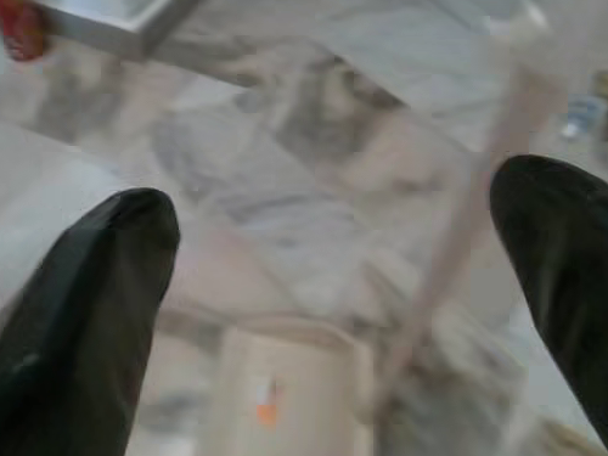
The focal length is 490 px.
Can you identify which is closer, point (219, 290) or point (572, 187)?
point (572, 187)

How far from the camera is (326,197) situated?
96.0cm

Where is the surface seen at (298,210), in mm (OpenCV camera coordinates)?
(-12, -33, 939)

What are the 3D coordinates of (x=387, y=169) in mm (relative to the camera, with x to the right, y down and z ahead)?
(168, -119, 1008)

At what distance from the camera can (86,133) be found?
1.003m

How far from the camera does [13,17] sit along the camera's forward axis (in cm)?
102.0

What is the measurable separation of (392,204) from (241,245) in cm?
30.3

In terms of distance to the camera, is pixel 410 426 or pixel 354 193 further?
pixel 354 193

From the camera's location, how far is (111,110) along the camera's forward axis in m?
1.043

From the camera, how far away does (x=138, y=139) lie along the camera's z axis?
1003 millimetres

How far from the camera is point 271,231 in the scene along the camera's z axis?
913mm

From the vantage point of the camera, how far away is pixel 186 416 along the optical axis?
738mm

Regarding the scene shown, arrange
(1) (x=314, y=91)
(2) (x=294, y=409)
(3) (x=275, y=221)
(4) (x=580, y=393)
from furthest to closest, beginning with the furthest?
(1) (x=314, y=91) → (3) (x=275, y=221) → (2) (x=294, y=409) → (4) (x=580, y=393)

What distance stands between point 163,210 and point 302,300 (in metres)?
0.768

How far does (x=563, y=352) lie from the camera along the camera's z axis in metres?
0.084

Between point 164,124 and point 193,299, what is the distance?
41.0 cm

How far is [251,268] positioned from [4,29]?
79.1 centimetres

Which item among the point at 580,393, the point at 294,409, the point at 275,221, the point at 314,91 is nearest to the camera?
the point at 580,393

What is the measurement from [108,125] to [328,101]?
19.13 inches

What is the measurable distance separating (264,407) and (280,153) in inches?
19.61

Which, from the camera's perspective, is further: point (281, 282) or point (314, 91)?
point (314, 91)

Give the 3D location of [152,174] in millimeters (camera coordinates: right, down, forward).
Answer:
(-301, -106, 957)

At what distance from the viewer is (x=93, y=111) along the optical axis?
103.7 centimetres
